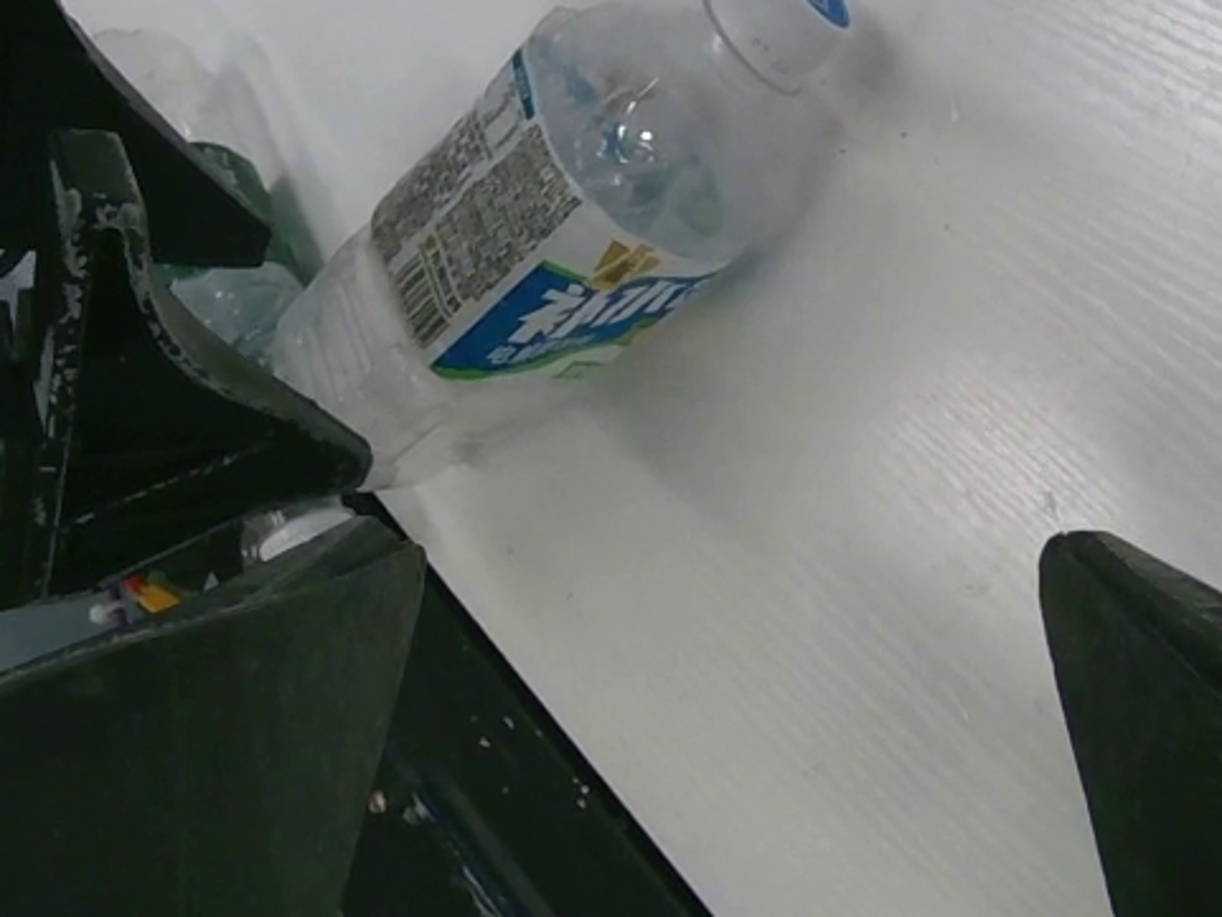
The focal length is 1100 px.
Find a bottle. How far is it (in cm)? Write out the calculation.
Pixel: (636, 151)
Endpoints: (486, 90), (663, 316)
Apparent span = sqrt((663 - 486)^2 + (316 - 90)^2) = 287 px
Physical span ≈ 7.0 cm
Depth = focal length * physical span / apparent span = 1100 * 7.0 / 287 = 26.8 cm
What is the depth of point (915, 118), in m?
0.267
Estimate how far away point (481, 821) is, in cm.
36.4
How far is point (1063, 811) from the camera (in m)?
0.249
